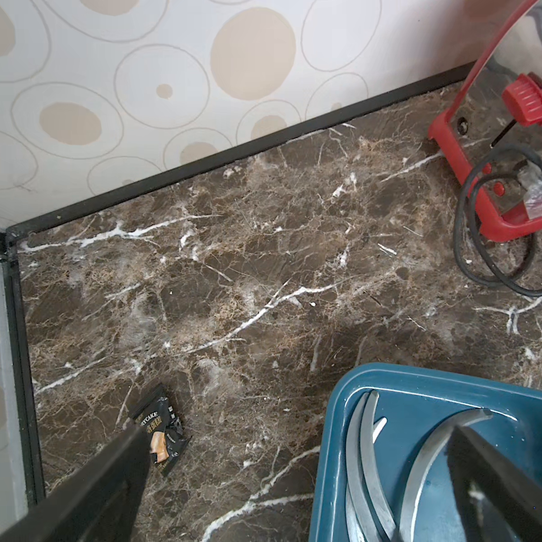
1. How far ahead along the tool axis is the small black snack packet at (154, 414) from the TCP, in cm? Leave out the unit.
17.2
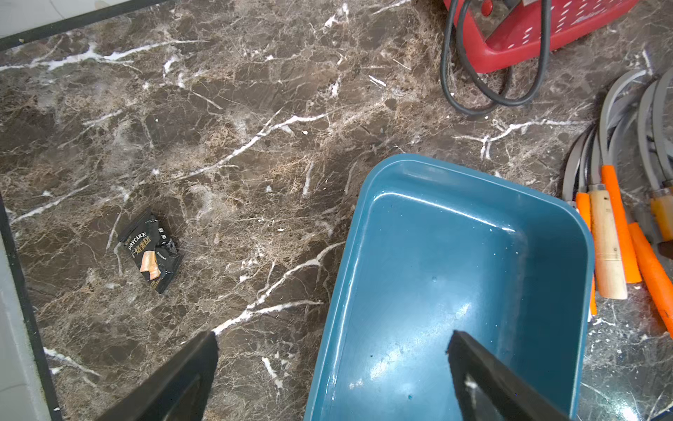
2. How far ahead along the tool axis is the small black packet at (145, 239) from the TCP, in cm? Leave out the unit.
15.4
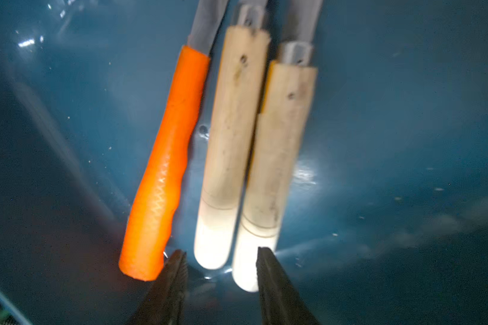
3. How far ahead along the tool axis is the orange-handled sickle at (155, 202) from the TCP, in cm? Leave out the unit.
3.0
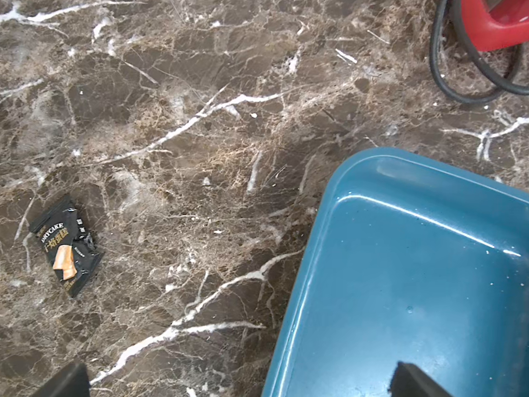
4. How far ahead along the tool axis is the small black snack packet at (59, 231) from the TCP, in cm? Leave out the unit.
18.3
